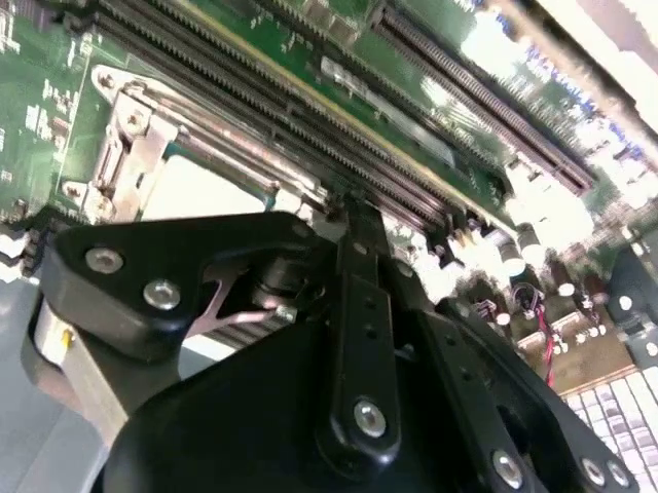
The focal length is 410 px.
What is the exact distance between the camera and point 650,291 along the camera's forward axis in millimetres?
153

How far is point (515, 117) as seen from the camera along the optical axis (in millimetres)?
119

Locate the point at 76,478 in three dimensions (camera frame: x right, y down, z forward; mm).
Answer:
(-103, 97, 166)

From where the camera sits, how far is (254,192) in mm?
151

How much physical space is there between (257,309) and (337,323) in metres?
0.03

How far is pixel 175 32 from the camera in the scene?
0.12 meters

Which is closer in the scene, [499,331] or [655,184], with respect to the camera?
[655,184]

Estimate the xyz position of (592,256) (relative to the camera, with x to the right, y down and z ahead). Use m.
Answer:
(0.109, 0.005, 0.165)

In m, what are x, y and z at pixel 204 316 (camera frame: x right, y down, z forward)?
(-0.029, 0.018, 0.097)

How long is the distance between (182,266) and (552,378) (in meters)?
0.17

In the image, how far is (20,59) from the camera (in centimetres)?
13.1

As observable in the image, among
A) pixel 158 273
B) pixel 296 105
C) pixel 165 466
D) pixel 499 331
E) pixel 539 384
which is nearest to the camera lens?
pixel 165 466

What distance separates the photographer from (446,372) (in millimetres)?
82

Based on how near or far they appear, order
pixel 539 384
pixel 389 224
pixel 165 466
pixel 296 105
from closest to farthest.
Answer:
pixel 165 466
pixel 539 384
pixel 296 105
pixel 389 224

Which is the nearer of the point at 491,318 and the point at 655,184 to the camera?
the point at 655,184

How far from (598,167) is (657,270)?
46 mm

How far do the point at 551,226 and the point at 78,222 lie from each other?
19.3cm

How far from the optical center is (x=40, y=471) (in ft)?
0.53

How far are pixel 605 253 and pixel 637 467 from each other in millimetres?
78

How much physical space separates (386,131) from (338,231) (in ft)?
0.12

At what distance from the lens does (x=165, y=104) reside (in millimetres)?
134

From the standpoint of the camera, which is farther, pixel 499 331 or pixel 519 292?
pixel 499 331

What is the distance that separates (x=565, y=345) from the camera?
18.1 centimetres
